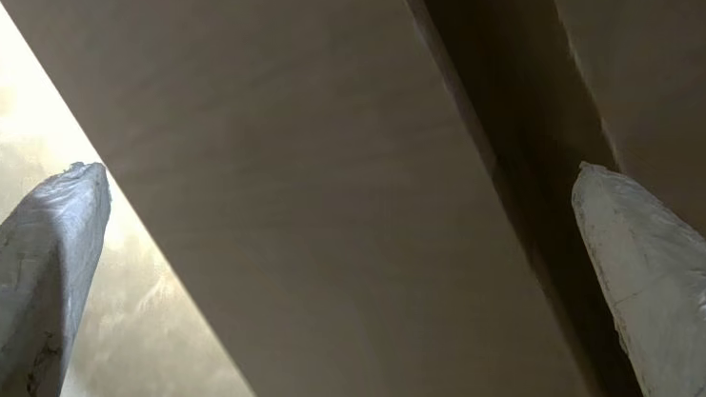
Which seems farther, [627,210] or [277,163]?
[277,163]

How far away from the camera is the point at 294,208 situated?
21.7 cm

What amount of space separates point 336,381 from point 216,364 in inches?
14.12

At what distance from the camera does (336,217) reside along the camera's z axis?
0.663 ft

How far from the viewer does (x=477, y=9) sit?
0.142 metres

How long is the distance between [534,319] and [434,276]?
1.21 inches

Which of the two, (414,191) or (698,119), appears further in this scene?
(414,191)

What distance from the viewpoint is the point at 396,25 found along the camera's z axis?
15.0cm

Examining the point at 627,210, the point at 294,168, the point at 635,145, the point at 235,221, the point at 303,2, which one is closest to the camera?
the point at 627,210

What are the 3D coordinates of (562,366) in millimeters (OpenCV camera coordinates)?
(56, 45, 170)

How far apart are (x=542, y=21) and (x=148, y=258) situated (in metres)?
0.500

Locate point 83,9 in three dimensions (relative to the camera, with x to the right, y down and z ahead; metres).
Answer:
(-0.112, -0.078, 0.248)

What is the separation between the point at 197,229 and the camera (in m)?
0.288

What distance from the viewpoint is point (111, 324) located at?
0.537m

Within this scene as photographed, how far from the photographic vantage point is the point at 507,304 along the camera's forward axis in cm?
17.1

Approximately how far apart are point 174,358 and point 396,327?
417 mm

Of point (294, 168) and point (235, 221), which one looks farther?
point (235, 221)

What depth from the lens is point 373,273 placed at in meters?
0.205

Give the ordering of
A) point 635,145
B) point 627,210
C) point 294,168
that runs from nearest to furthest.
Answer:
point 627,210
point 635,145
point 294,168

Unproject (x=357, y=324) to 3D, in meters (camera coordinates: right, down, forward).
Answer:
(0.001, 0.048, 0.232)

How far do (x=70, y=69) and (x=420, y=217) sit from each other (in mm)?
205

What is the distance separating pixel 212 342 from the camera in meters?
0.598

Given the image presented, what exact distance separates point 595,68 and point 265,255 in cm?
15.9
